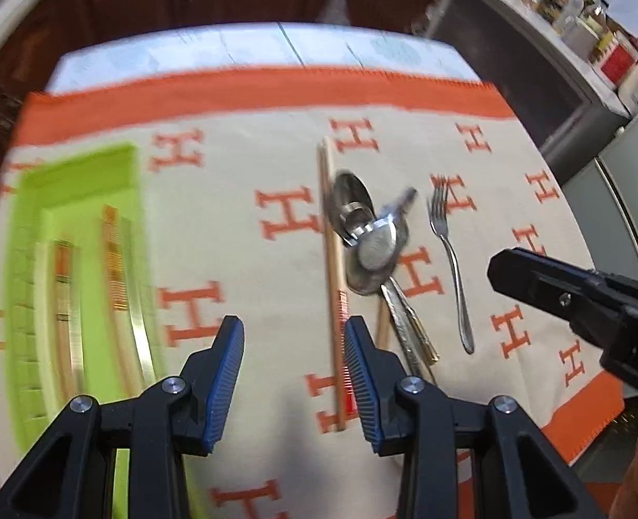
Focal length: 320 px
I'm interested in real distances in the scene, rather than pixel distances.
d(the point at (555, 312), the point at (310, 145)) = 25.3 cm.
distance from camera to the point at (555, 312) = 9.8 cm.
measured depth of the point at (499, 123) = 38.5 cm.
less depth (the point at (310, 145) vs the point at (490, 76)) = The point at (310, 145).
less depth (the point at (86, 1) vs the point at (228, 353)) = The point at (228, 353).
